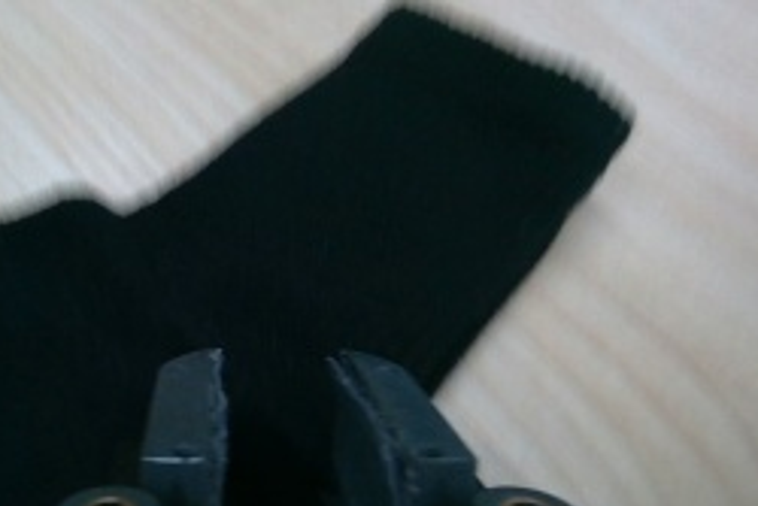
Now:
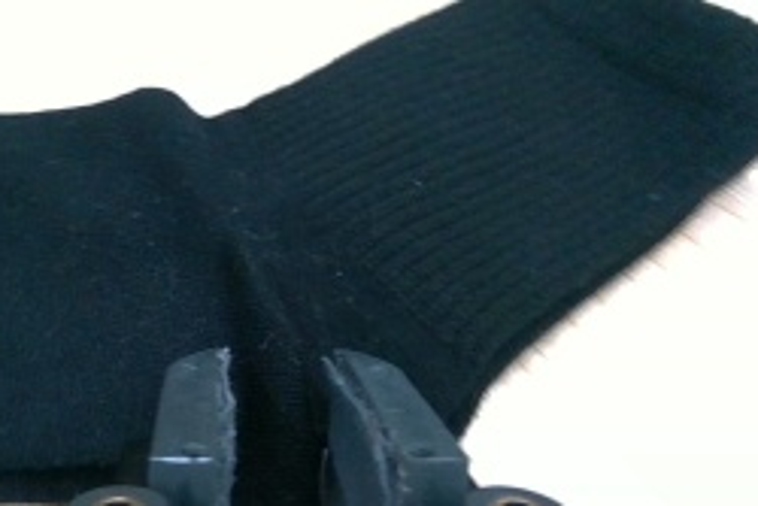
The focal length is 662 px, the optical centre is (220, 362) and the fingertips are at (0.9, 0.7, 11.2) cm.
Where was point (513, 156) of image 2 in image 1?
[401, 201]
